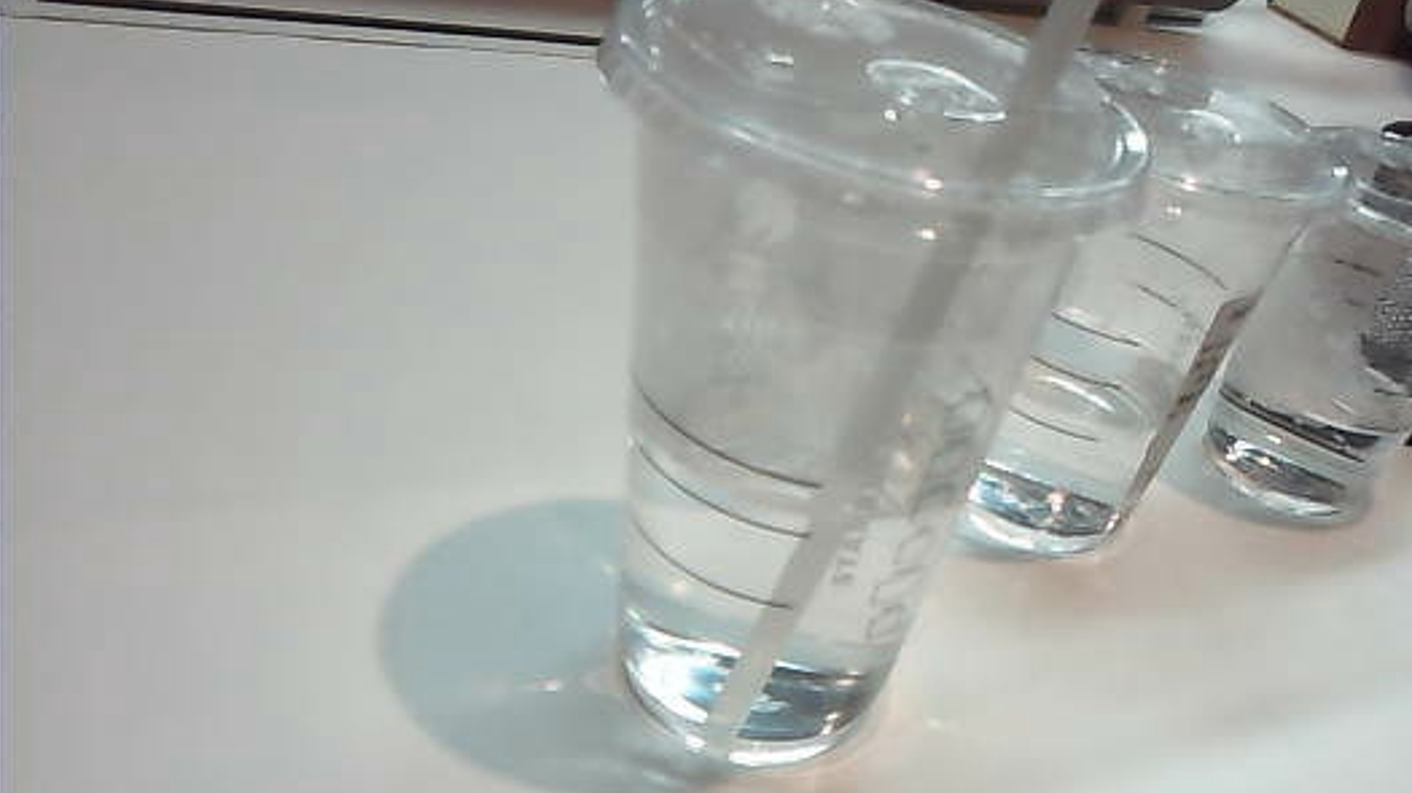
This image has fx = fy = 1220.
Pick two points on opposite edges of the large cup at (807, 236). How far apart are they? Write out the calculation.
Physical span ≈ 13.6 cm
Endpoints: (622, 591), (929, 6)
Span in the image = √((929 − 622)² + (591 − 6)²) = 661 px
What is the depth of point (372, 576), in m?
0.295
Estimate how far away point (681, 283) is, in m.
0.212
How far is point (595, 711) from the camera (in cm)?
27.9
